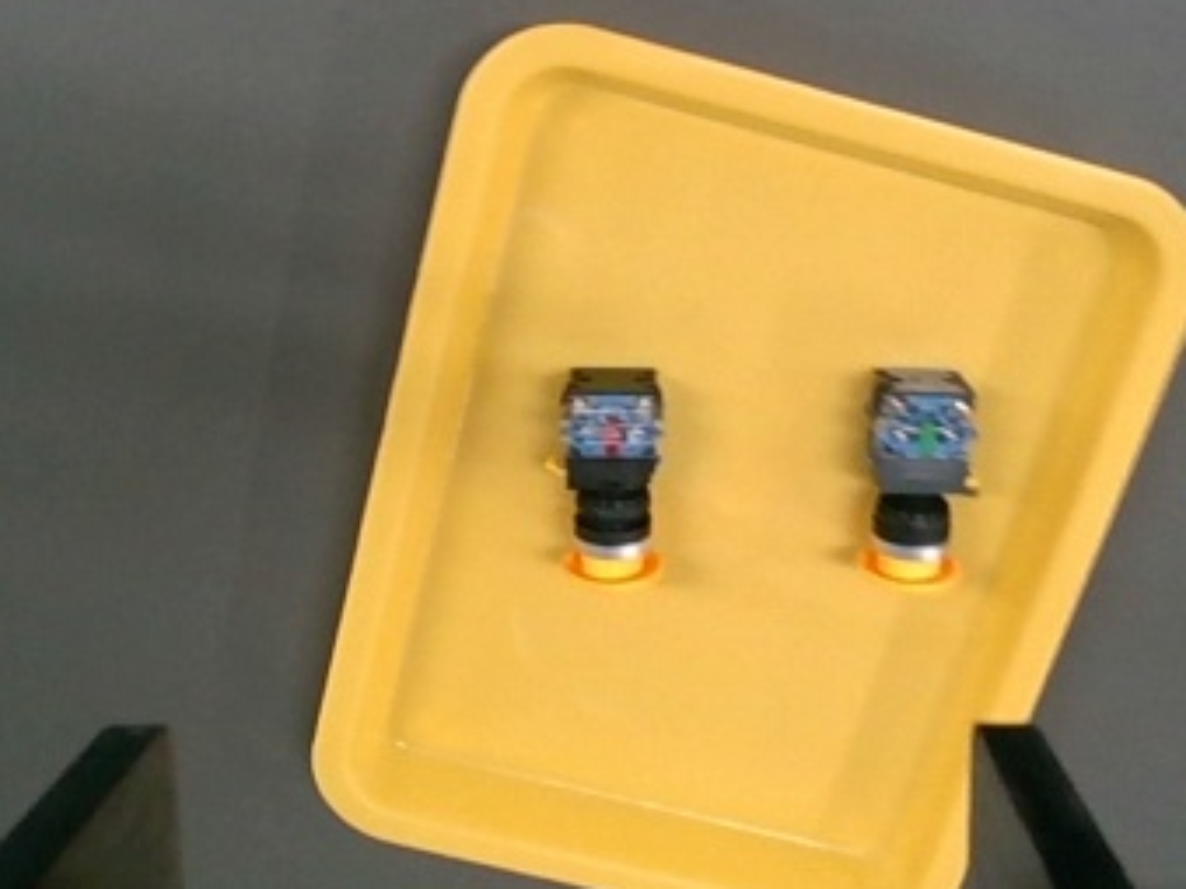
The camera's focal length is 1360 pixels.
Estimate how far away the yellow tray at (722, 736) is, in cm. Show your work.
True size ≈ 26.5 cm
Opposite edges: (390, 409), (1083, 582)
Apparent size = sqrt((1083 - 390)^2 + (582 - 409)^2) = 714 px
Distance from the camera = focal length * true size / apparent size = 1360 * 26.5 / 714 = 50.5 cm
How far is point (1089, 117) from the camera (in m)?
0.483
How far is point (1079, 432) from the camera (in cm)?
50.2
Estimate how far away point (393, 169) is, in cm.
49.3
